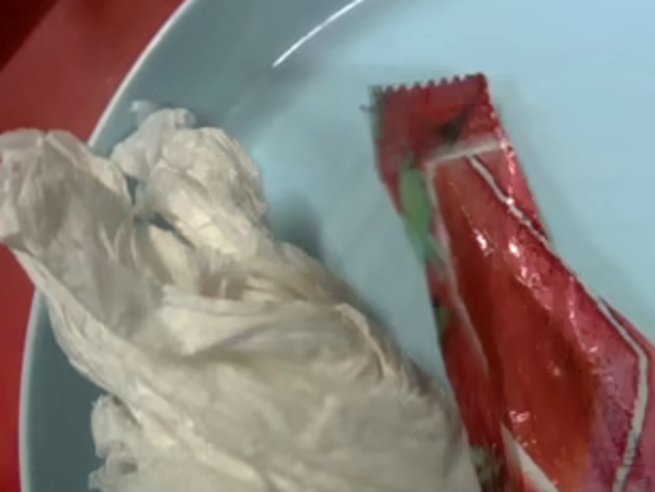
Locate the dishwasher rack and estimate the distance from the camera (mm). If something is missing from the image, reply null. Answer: null
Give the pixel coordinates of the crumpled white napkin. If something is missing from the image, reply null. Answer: (263,454)
